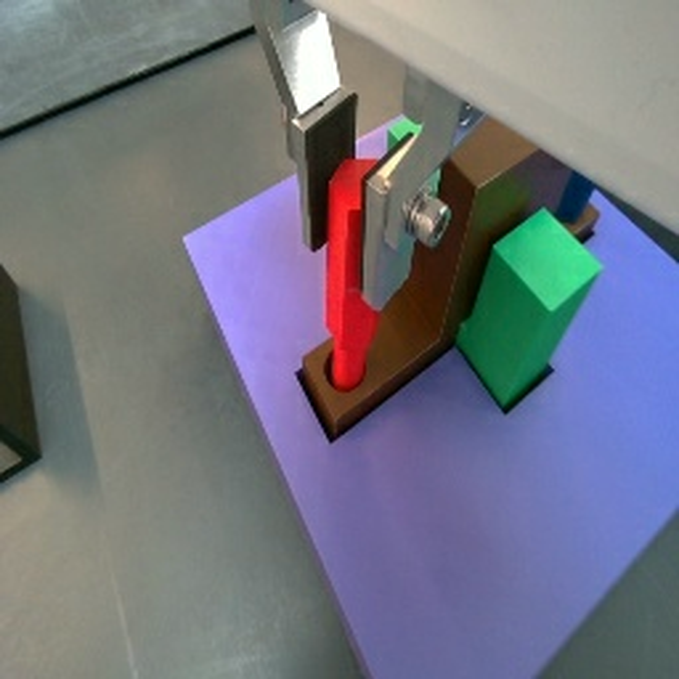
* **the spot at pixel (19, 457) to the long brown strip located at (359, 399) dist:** 20.3 centimeters
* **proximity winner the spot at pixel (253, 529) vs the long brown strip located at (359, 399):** the long brown strip located at (359, 399)
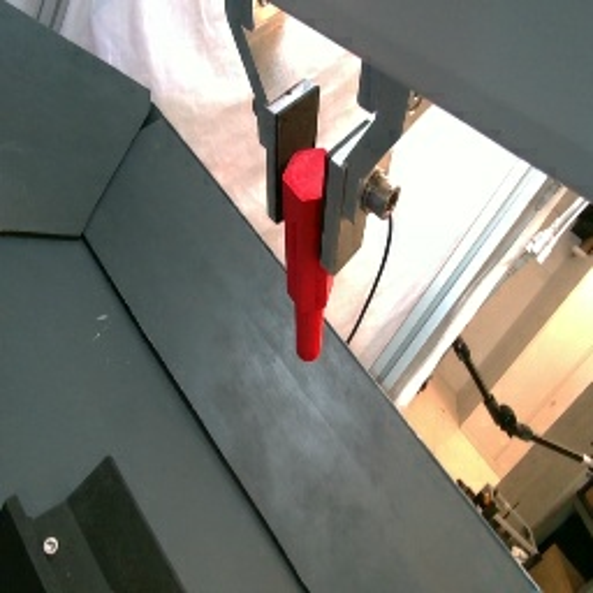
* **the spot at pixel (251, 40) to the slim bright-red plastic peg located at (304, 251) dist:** 5.8 centimeters
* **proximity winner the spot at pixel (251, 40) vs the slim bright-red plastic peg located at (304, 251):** the spot at pixel (251, 40)
